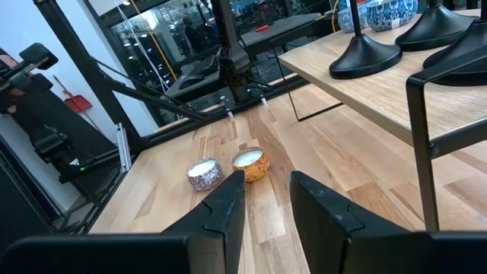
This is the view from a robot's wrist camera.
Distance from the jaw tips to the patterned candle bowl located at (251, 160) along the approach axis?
The patterned candle bowl located at (251, 160): 27.2cm.

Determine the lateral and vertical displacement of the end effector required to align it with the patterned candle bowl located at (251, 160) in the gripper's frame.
Move the gripper 0.7cm to the left and 12.1cm down.

